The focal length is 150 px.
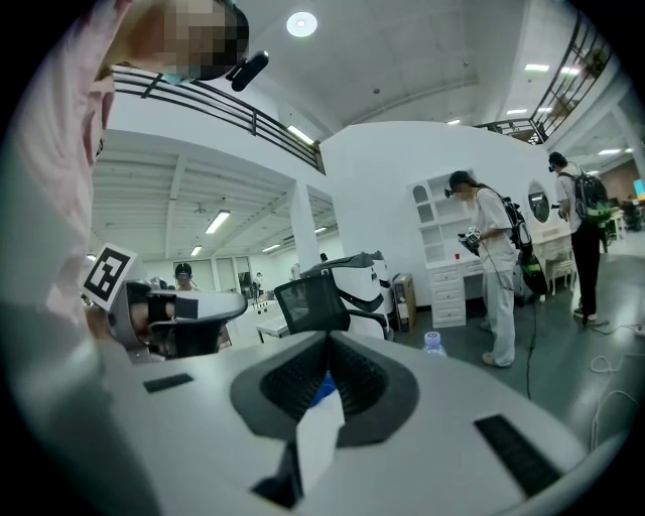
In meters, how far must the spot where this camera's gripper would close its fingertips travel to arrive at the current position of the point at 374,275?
1.310

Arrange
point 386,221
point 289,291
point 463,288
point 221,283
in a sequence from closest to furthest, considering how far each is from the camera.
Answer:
point 289,291, point 463,288, point 386,221, point 221,283

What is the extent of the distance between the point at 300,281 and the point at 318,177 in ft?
6.961

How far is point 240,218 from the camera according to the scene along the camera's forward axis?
324.8cm

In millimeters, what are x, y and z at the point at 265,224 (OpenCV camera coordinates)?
(-1789, -903, 4026)

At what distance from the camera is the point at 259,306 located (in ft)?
11.701

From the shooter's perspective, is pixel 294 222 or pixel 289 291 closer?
pixel 289 291

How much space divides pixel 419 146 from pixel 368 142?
88.6cm

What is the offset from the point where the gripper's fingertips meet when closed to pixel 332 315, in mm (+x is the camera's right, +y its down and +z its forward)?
(28, 382, 954)

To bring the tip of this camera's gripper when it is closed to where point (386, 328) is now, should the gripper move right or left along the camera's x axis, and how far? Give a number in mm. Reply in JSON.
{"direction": "right", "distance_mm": 375}

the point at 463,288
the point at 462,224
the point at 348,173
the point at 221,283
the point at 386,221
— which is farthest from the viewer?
the point at 221,283

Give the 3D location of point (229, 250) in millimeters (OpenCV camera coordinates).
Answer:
(-3880, -228, 5263)

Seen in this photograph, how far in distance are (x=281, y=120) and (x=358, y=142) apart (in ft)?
12.017

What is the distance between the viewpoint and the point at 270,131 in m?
1.968

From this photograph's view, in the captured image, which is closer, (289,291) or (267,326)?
(289,291)

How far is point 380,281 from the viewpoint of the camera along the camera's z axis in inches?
70.32

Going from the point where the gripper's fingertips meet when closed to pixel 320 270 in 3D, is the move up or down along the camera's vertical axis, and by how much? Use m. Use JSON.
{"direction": "down", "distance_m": 0.073}

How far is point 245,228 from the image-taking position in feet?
11.829

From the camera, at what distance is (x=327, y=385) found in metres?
0.376

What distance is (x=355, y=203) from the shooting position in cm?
250.1

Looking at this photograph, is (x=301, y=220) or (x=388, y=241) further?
(x=388, y=241)

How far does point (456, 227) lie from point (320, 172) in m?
2.562

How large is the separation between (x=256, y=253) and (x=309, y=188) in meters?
4.675

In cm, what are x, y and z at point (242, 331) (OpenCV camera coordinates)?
(-201.0, 173.3, 302.1)

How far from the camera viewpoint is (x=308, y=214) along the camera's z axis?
2.068 metres

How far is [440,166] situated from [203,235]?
17.669ft

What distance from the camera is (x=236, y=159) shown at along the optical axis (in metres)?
1.358
